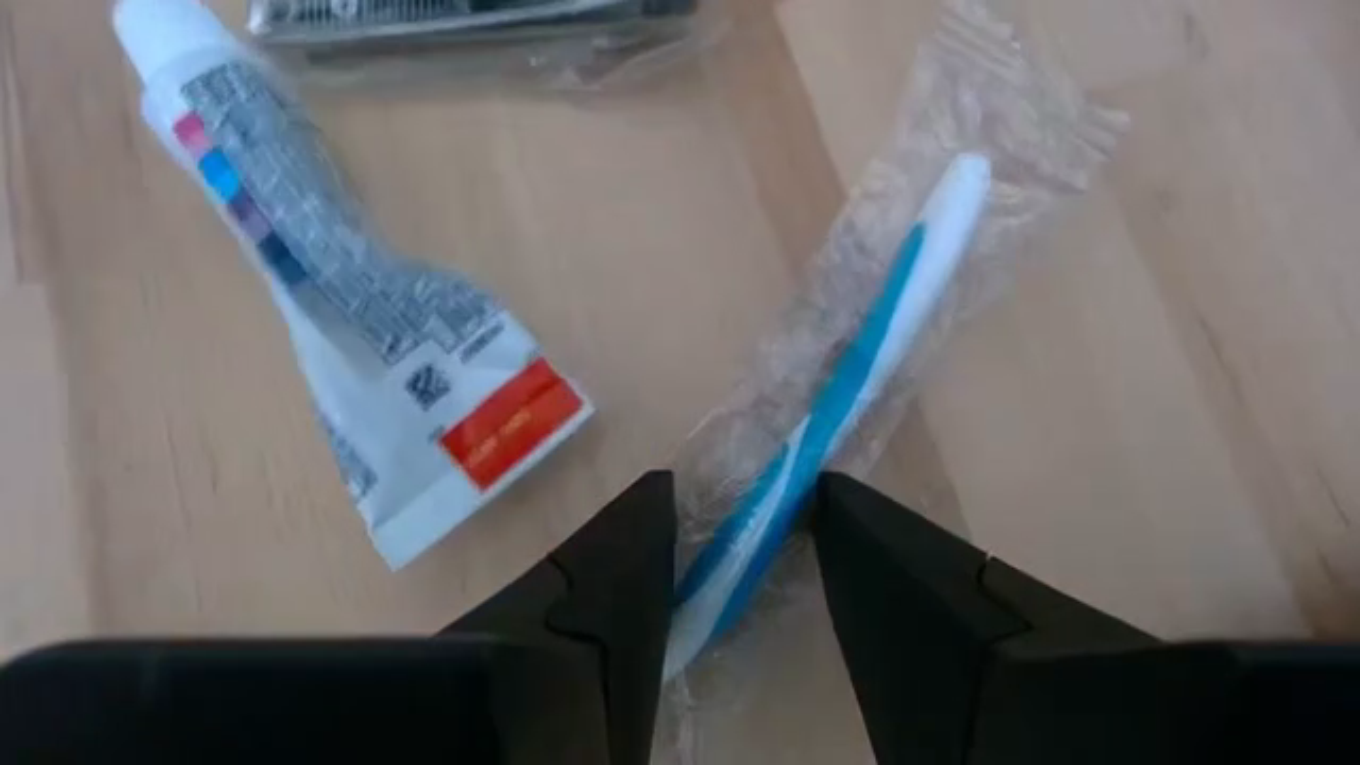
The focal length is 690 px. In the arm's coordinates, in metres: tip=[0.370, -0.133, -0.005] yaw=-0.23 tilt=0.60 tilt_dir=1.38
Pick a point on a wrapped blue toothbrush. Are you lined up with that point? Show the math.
Wrapped blue toothbrush: at (840, 426)
Where the gripper would land if lowered straight down: (749, 508)
Error right in the image: about 0.014 m
Error up in the image: about 0.012 m
Image right, in the arm's axes = (cos(yaw), sin(yaw)) = (cos(-0.23), sin(-0.23)) = (0.974, -0.228)
Image up, in the arm's axes = (-sin(yaw), cos(yaw)) = (0.228, 0.974)
Move = error right * image right + error up * image up = 0.014 * (0.974, -0.228) + 0.012 * (0.228, 0.974) = (0.016, 0.008) m
New position = tip + move = (0.370, -0.133) + (0.016, 0.008) = (0.386, -0.125) m
Length of the move = sqrt(0.016^2 + 0.008^2) = 0.018 m
Lined up (within 0.02 m)? 0.018 < 0.02, so yes
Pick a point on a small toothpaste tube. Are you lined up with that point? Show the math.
Small toothpaste tube: at (341, 319)
Where the gripper would land if lowered straight down: (749, 508)
Error right in the image: about -0.058 m
Error up in the image: about 0.025 m
Image right, in the arm's axes = (cos(yaw), sin(yaw)) = (cos(-0.23), sin(-0.23)) = (0.974, -0.228)
Image up, in the arm's axes = (-sin(yaw), cos(yaw)) = (0.228, 0.974)
Move = error right * image right + error up * image up = -0.058 * (0.974, -0.228) + 0.025 * (0.228, 0.974) = (-0.051, 0.038) m
New position = tip + move = (0.370, -0.133) + (-0.051, 0.038) = (0.319, -0.095) m
Length of the move = sqrt((-0.051)^2 + 0.038^2) = 0.064 m
Lined up (within 0.02 m)? 0.064 >= 0.02, so no
